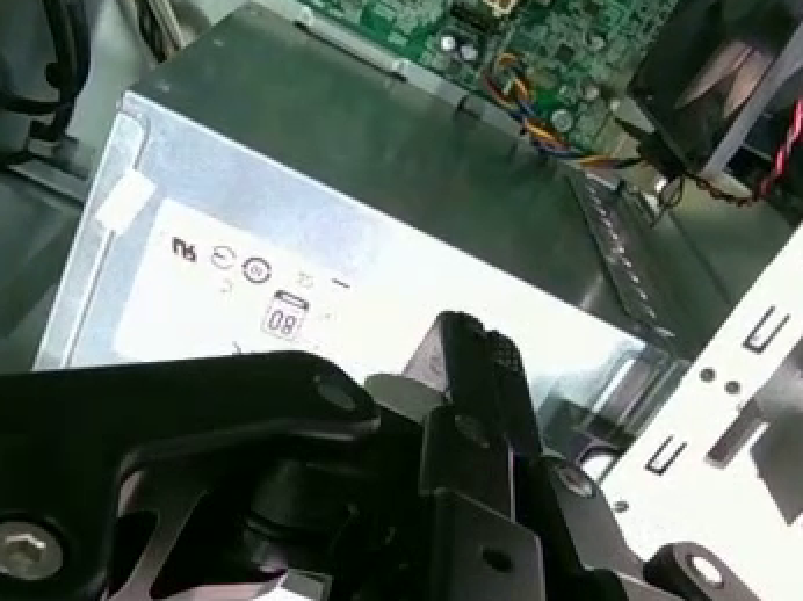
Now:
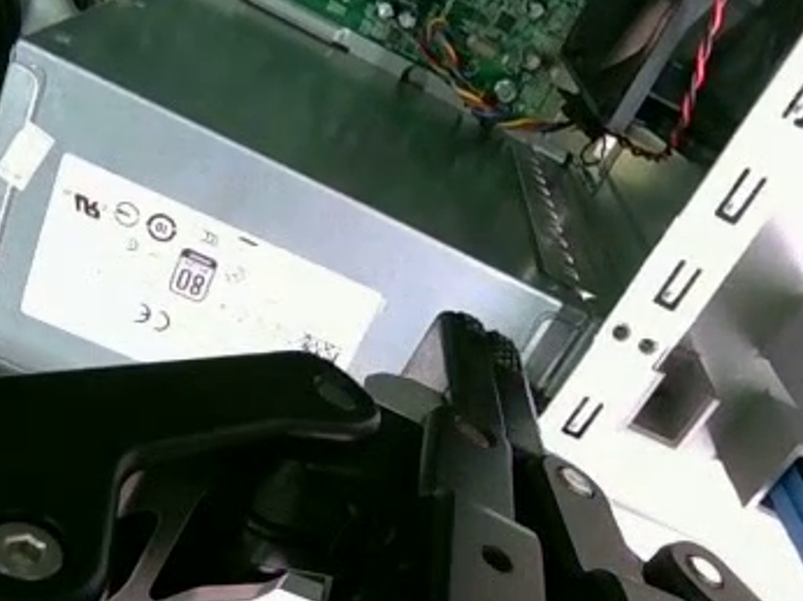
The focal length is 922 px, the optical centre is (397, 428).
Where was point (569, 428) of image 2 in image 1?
[652, 465]
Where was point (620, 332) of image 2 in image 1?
[707, 375]
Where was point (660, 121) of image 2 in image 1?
[750, 171]
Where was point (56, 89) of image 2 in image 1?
[160, 137]
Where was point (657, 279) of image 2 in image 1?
[747, 324]
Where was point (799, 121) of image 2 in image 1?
out of view
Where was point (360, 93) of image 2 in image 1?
[419, 122]
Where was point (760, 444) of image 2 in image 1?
out of view
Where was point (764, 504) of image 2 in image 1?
out of view
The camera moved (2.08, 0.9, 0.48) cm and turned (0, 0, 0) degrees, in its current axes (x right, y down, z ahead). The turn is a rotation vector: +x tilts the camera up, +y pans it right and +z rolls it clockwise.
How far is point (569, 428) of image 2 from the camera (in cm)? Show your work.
Same point in image 1: (652, 465)
Lens distortion: small
With the camera's turn undone = (652, 465) rotated by (0, 0, 0) degrees = (652, 465)
Disparity in x = 652 - 569 = 83 px
Pixels from centre = 652 - 397 = 255 px
Depth = (focal length * move right - pixels from centre * move ahead) / disparity = (922 * 2.08 - 255 * 0.48) / 83 = (1917.76 - 122.4) / 83 = 1795.36 / 83 = 21.6 cm
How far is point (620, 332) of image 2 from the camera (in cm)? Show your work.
Same point in image 1: (707, 375)
Lens distortion: small
With the camera's turn undone = (707, 375) rotated by (0, 0, 0) degrees = (707, 375)
Disparity in x = 707 - 620 = 87 px
Pixels from centre = 707 - 397 = 310 px
Depth = (focal length * move right - pixels from centre * move ahead) / disparity = (922 * 2.08 - 310 * 0.48) / 87 = (1917.76 - 148.8) / 87 = 1768.96 / 87 = 20.3 cm
